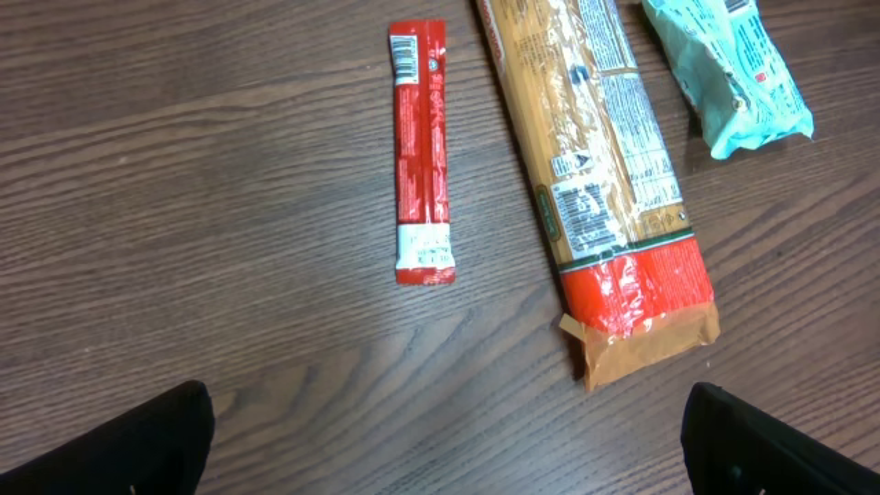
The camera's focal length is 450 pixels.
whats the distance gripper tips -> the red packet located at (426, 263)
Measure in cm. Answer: 15.7 cm
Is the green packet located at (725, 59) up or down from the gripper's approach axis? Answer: up
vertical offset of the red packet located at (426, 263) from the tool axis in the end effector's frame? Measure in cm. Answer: 4.5 cm down
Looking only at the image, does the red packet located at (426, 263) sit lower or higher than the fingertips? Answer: higher
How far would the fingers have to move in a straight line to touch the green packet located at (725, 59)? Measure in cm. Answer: 28.5 cm
